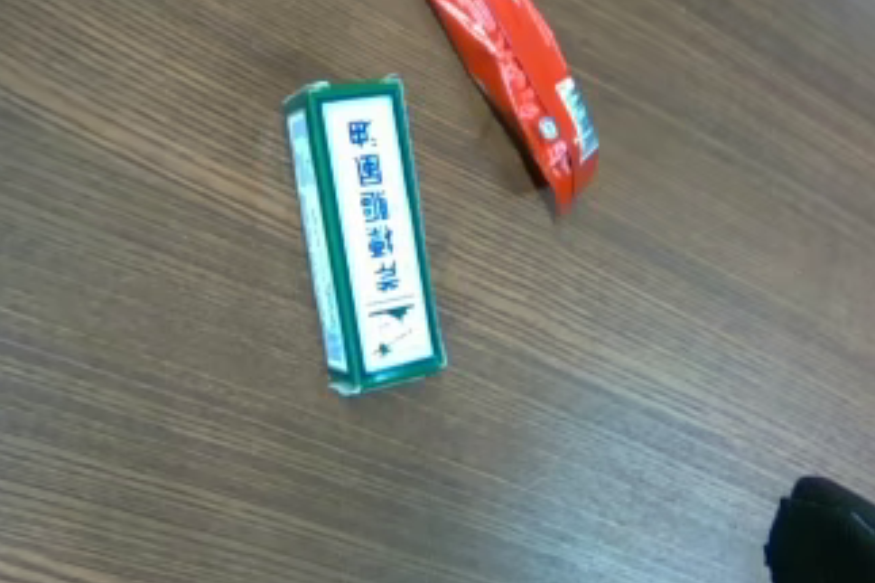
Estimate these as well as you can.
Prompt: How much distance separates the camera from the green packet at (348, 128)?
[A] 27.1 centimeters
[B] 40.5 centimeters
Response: [A] 27.1 centimeters

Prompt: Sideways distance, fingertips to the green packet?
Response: 0.2 centimeters right

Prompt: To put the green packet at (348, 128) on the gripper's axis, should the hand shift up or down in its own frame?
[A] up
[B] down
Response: [B] down

